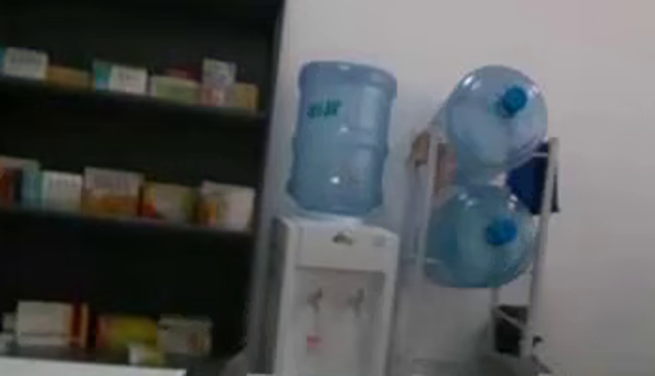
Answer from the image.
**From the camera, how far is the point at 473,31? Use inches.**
77.6in.

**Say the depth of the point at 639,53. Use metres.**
2.071m.

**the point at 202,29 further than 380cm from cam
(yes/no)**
No.

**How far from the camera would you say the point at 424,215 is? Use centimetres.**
166.5cm.

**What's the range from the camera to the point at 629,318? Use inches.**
83.4in.

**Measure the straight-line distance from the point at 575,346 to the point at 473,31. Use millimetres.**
1114mm.

